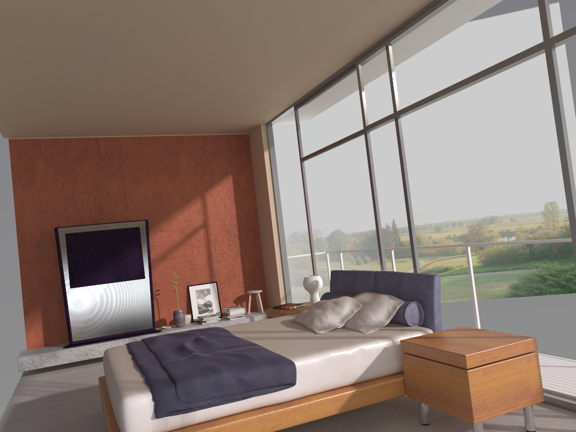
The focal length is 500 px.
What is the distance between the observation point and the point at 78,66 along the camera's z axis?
4648mm

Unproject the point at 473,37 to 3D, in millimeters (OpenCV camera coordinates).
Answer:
(8490, -8155, 22849)

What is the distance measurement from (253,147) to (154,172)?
1.62 m

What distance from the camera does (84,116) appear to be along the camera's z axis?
20.4ft

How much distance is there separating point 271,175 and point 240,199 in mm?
732

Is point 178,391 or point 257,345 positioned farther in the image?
point 257,345

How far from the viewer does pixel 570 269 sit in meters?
21.6

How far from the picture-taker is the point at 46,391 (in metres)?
5.41

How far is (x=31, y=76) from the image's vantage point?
187 inches

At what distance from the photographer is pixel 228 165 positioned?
26.4 ft

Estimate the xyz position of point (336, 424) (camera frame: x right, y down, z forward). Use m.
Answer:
(0.34, 1.47, 3.53)

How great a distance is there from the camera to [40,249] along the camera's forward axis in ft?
22.5

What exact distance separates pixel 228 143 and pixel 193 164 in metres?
0.68

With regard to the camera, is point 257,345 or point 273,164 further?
point 273,164

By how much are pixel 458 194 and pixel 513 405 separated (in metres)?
21.1

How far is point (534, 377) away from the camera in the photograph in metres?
3.03

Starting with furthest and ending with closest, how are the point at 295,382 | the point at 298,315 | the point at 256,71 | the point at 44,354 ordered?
the point at 44,354 → the point at 256,71 → the point at 298,315 → the point at 295,382

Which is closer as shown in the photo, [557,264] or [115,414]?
[115,414]

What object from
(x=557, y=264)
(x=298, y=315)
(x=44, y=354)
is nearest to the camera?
(x=298, y=315)

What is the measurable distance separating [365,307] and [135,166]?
475 cm

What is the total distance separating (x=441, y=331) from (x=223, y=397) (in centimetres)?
160

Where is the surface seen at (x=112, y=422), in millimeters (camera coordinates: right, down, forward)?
(-1115, 1312, 3174)

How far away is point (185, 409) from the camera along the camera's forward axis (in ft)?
9.41
